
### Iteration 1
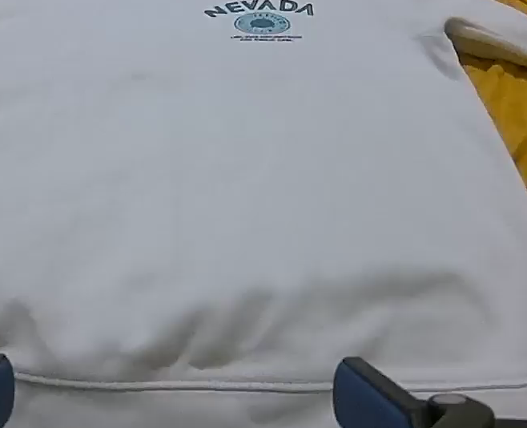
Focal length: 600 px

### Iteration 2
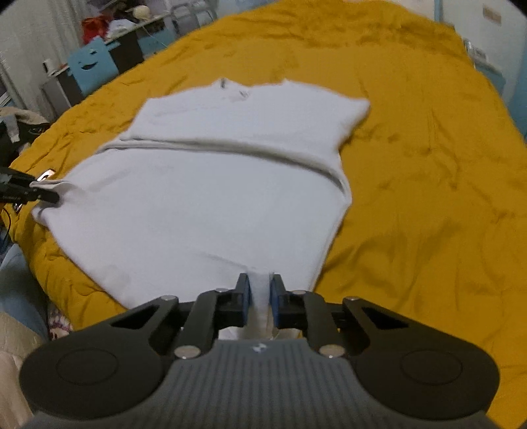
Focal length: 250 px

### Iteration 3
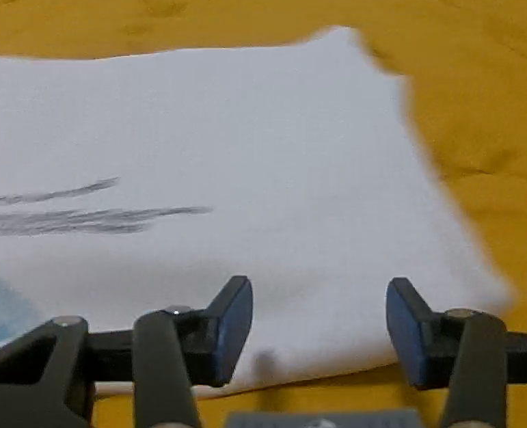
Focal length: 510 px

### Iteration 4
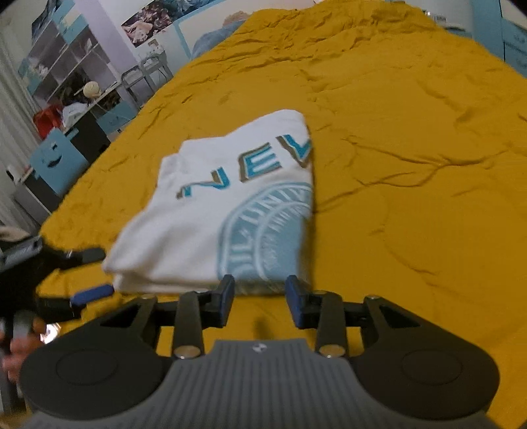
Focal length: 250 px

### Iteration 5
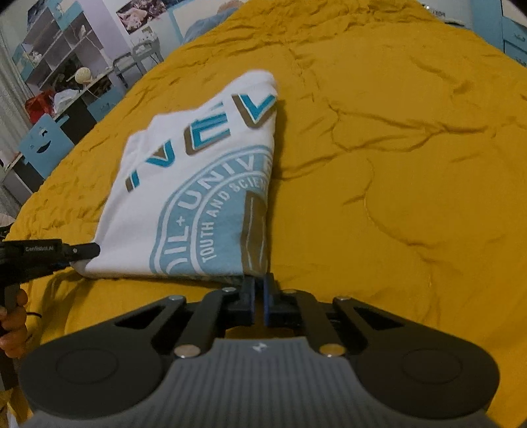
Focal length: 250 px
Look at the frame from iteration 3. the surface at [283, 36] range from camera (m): 0.432
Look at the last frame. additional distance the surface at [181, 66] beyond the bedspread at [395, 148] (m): 0.656
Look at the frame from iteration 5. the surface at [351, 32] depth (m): 0.539
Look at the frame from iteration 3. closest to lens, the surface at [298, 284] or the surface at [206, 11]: surface at [298, 284]
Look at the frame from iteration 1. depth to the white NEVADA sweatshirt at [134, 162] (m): 0.325
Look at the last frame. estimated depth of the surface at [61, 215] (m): 0.358
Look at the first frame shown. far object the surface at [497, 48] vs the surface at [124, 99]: surface at [497, 48]
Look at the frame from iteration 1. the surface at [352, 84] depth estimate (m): 0.416
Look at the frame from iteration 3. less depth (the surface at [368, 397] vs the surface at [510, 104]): surface at [368, 397]
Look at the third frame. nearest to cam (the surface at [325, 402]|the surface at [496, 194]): surface at [325, 402]
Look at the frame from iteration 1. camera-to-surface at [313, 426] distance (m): 0.233
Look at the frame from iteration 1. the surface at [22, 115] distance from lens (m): 0.355
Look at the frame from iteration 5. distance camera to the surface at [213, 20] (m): 1.029
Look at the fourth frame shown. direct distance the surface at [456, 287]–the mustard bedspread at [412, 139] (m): 0.216
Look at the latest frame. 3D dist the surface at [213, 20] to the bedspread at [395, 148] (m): 1.432
